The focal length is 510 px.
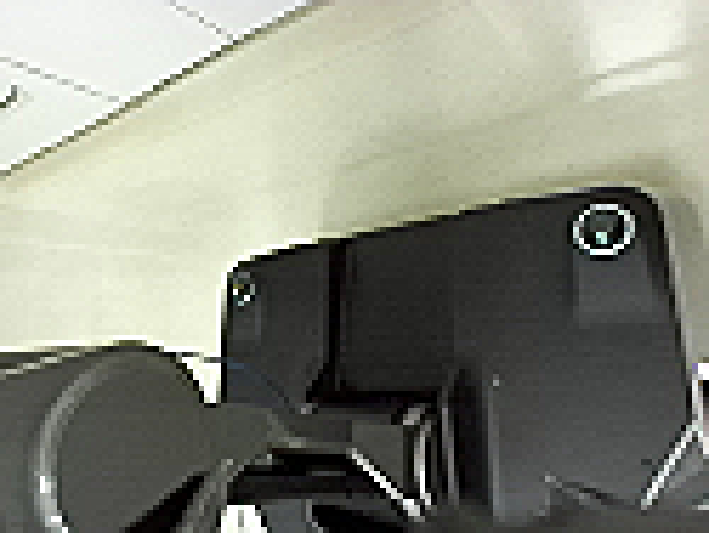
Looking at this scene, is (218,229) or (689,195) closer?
(689,195)

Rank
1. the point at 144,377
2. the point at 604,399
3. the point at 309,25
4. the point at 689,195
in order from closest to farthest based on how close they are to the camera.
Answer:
the point at 144,377, the point at 604,399, the point at 689,195, the point at 309,25

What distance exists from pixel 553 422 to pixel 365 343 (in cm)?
27.2

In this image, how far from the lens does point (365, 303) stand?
0.762 meters

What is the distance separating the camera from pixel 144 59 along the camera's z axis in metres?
1.232

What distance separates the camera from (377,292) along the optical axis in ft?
2.485

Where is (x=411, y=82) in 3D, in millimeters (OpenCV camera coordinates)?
(109, -362, 1021)

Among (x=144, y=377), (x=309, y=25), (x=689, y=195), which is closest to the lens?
(x=144, y=377)

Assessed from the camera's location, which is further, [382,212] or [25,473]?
[382,212]

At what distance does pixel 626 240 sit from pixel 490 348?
176 mm

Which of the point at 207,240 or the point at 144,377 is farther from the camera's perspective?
the point at 207,240

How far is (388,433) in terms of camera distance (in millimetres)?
554

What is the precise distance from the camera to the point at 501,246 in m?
0.611

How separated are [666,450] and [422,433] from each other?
220 mm

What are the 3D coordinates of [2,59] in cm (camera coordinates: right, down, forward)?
(-86.1, -51.0, 118.1)

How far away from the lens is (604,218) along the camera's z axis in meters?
0.553

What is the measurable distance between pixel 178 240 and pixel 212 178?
0.206 meters

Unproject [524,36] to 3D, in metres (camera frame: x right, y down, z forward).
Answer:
(0.289, -0.396, 0.913)

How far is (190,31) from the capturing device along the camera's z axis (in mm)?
1129

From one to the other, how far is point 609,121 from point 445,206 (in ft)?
0.931

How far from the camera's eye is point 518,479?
559 millimetres

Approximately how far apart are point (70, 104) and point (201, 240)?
0.605m

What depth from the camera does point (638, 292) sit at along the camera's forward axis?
1.760 ft
